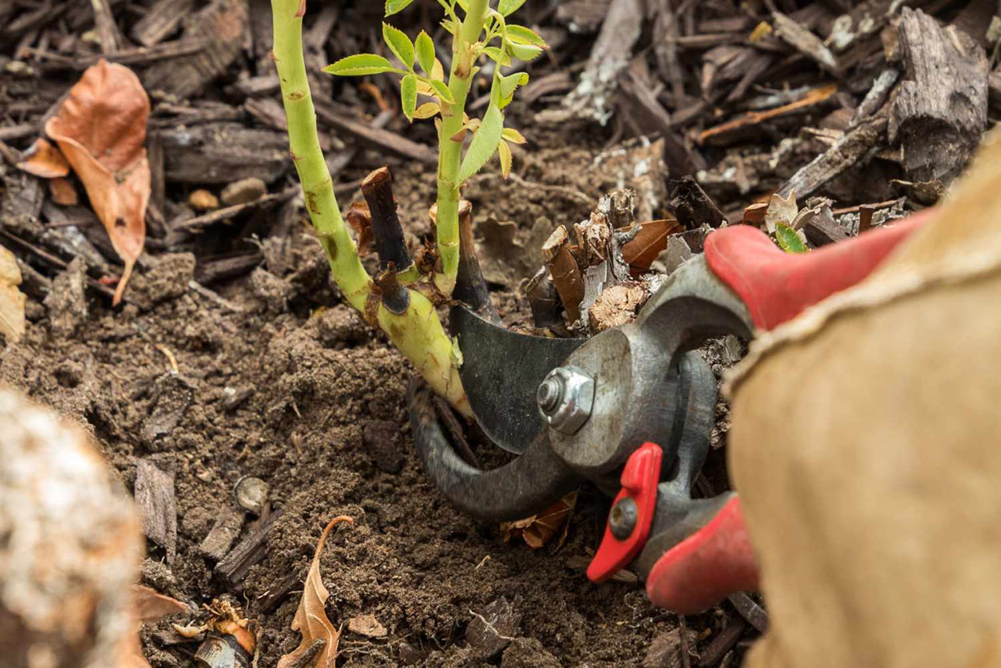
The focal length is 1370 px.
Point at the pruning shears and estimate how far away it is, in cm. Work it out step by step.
Position in the image: (634, 411)
Opposite edges: (481, 519), (922, 218)
Span in pixels = √((922 - 481)² + (519 - 218)²) = 534 px
Actual span ≈ 14.3 cm
Depth = focal length · actual span / span in pixels = 1370 · 14.3 / 534 = 36.7 cm
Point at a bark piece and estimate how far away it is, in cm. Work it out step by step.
Position in the image: (938, 98)
Opposite edges: (930, 16), (942, 180)
Span in pixels = √((942 - 930)² + (180 - 16)²) = 164 px
Actual span ≈ 6.2 cm
Depth = focal length · actual span / span in pixels = 1370 · 6.2 / 164 = 51.8 cm
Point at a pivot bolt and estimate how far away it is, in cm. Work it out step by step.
Position in the image: (565, 399)
Opposite edges: (561, 433), (569, 367)
Span in pixels = √((569 - 561)² + (433 - 367)²) = 66 px
Actual span ≈ 1.8 cm
Depth = focal length · actual span / span in pixels = 1370 · 1.8 / 66 = 37.4 cm
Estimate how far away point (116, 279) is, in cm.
55.3
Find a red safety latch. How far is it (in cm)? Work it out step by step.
Position in the image: (630, 514)
Opposite edges: (603, 581), (656, 443)
Span in pixels = √((656 - 603)² + (581 - 443)²) = 148 px
Actual span ≈ 3.8 cm
Depth = focal length · actual span / span in pixels = 1370 · 3.8 / 148 = 35.2 cm
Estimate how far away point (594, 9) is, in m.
0.666
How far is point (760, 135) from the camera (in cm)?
60.4
